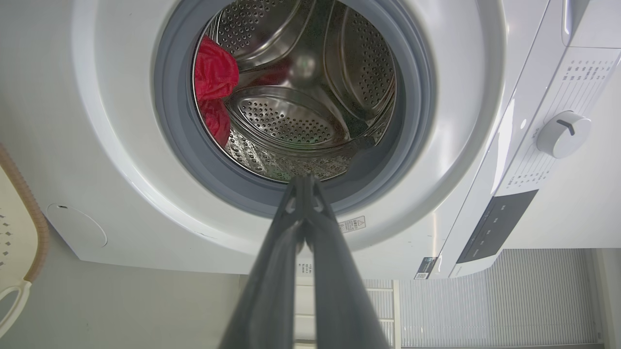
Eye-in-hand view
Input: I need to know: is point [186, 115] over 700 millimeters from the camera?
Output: no
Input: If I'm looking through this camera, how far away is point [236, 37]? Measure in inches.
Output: 23.8 inches
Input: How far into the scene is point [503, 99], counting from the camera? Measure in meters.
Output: 0.270 meters
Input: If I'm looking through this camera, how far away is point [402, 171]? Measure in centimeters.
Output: 34.1 centimeters
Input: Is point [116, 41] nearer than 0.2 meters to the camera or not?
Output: no
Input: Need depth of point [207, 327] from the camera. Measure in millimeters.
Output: 1123 millimeters
